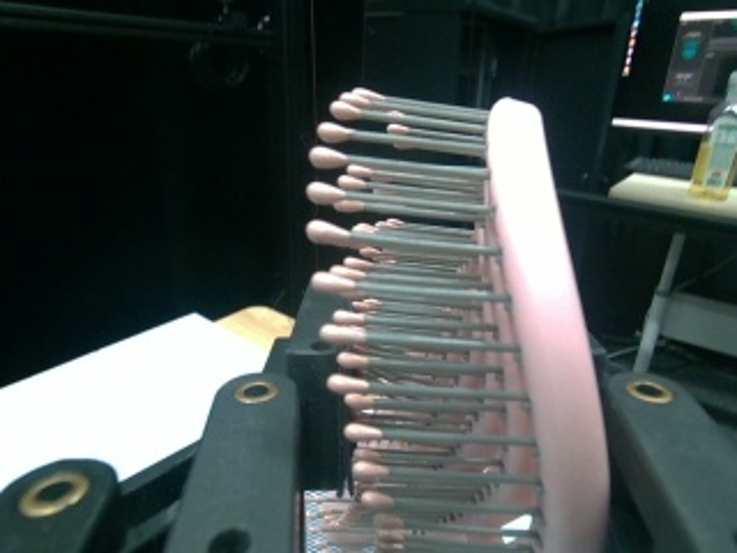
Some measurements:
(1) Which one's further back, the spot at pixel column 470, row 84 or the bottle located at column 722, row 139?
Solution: The spot at pixel column 470, row 84
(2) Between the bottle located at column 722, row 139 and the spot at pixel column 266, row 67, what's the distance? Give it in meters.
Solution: Approximately 1.104 m
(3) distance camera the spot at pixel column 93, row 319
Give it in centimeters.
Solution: Approximately 127.4 cm
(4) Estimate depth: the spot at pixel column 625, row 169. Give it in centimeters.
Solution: Approximately 125.7 cm
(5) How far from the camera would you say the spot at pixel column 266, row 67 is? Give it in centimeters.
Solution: Approximately 137.6 cm
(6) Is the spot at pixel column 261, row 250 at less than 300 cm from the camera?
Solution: Yes
